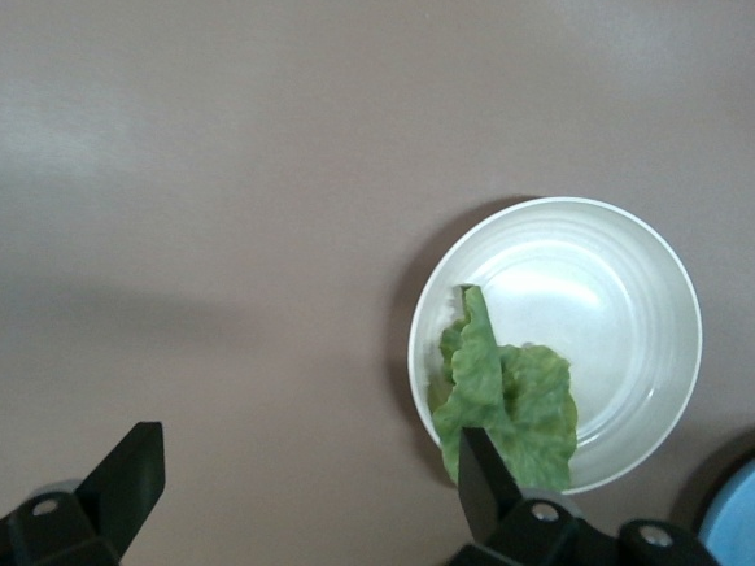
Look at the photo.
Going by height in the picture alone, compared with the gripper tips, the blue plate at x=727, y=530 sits lower.
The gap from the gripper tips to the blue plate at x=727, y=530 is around 0.369 meters.
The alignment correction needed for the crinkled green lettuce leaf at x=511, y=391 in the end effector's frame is 0.124 meters to the right and 0.042 meters down.
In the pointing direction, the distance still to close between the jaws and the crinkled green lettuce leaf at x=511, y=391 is 0.174 meters.
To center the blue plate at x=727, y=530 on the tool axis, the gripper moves 0.285 meters to the right and 0.148 meters down.
